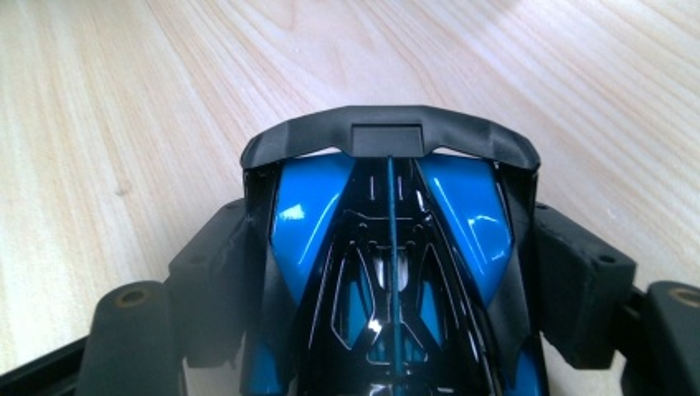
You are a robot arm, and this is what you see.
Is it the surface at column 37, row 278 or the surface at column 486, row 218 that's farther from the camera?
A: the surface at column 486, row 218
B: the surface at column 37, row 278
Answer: B
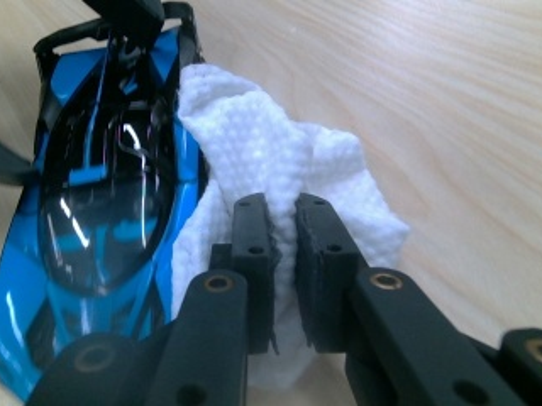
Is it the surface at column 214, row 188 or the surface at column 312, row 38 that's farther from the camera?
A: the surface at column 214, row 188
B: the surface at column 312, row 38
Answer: B
